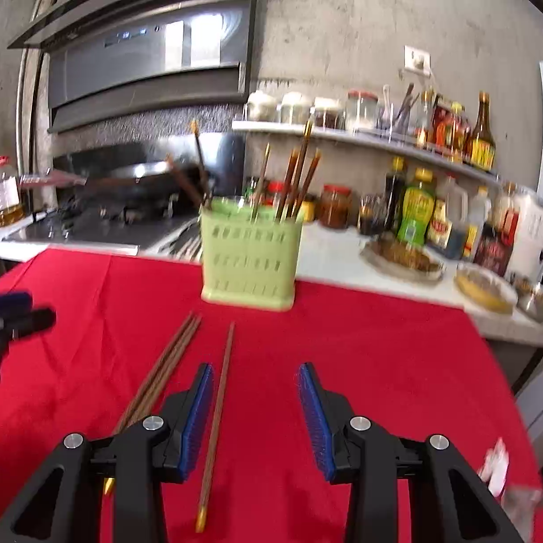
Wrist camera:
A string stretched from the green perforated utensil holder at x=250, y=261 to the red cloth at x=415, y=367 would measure 27 centimetres.
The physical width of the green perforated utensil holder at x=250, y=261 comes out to 13 centimetres.
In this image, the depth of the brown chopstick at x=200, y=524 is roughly 15 centimetres.
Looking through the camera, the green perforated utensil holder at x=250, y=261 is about 37 centimetres away.
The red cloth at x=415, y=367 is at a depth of 31 centimetres.
